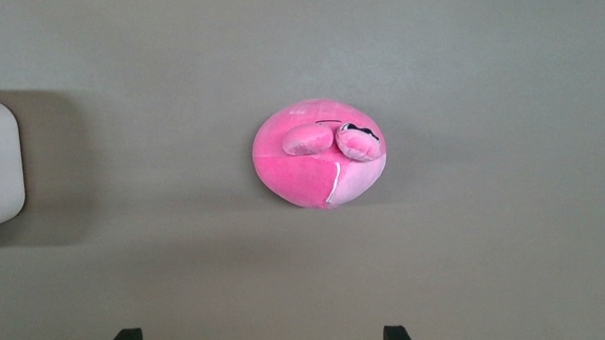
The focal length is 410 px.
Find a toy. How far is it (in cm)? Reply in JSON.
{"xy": [320, 159], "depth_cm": 50.3}
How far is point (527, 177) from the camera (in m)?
0.653
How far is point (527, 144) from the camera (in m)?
0.645
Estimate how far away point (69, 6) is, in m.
0.627
